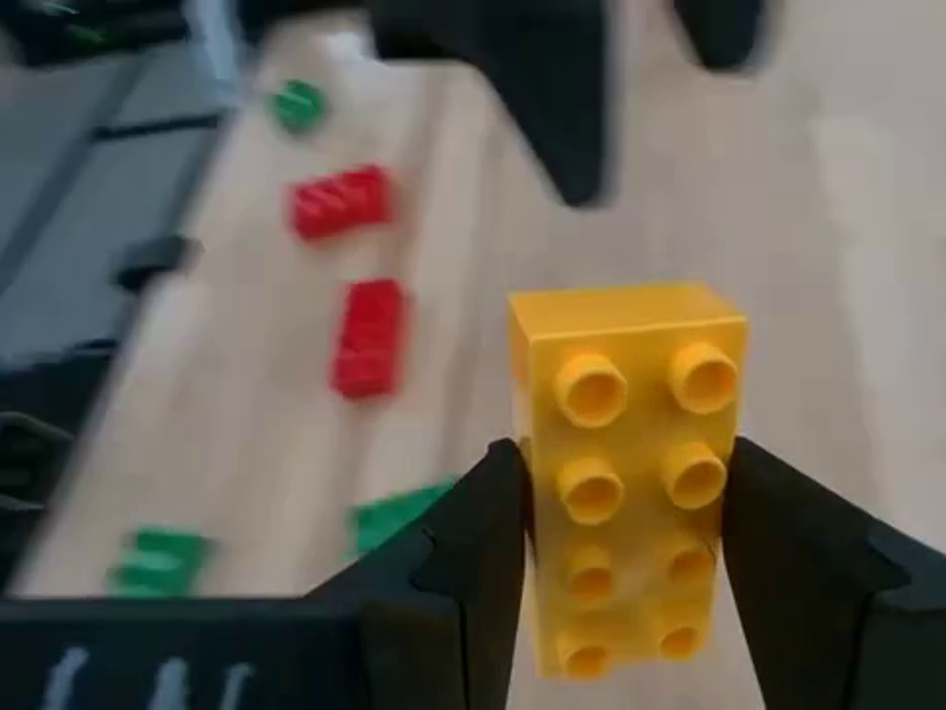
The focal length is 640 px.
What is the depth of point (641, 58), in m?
0.420
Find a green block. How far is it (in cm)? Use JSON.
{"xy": [300, 99], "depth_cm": 45.6}
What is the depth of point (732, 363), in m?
0.085
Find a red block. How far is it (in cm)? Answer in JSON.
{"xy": [361, 375], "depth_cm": 32.0}
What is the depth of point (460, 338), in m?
0.340
